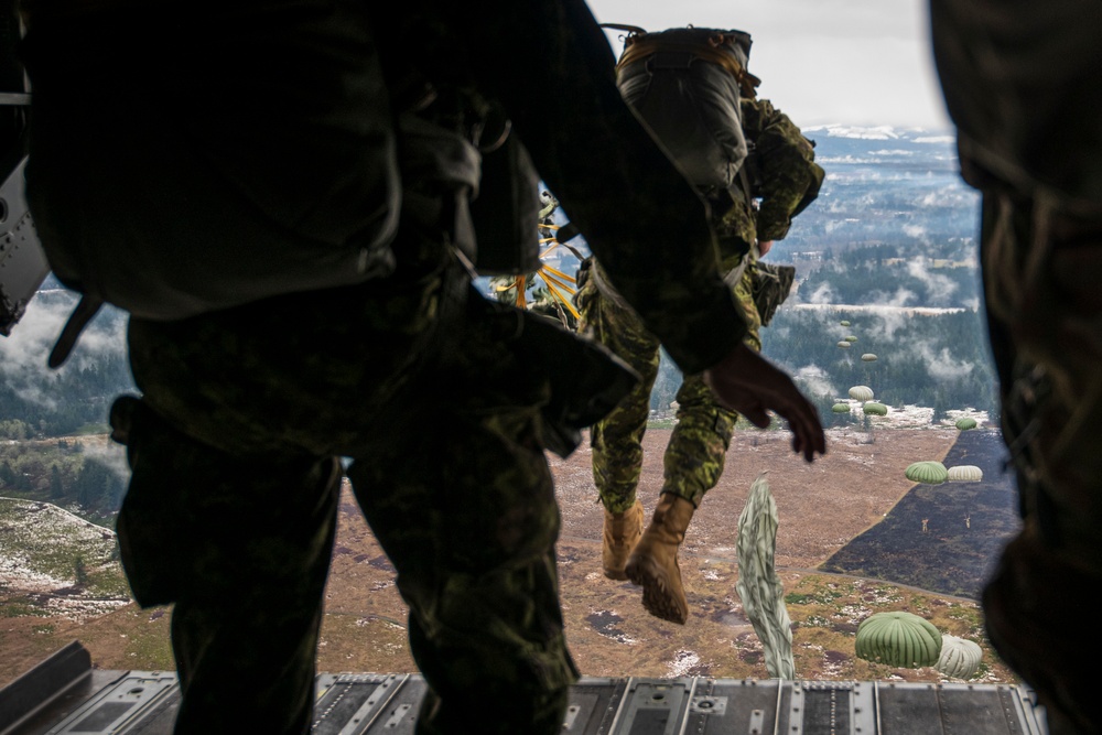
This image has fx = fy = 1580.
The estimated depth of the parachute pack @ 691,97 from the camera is 13.2 feet.
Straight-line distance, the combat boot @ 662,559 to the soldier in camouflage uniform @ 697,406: 1.5 feet.
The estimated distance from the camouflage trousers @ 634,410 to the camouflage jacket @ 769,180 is 2.5 feet.
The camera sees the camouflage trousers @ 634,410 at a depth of 14.9 feet.
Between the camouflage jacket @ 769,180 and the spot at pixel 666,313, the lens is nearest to the spot at pixel 666,313.
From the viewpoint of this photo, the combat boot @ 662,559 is 14.2 feet away.
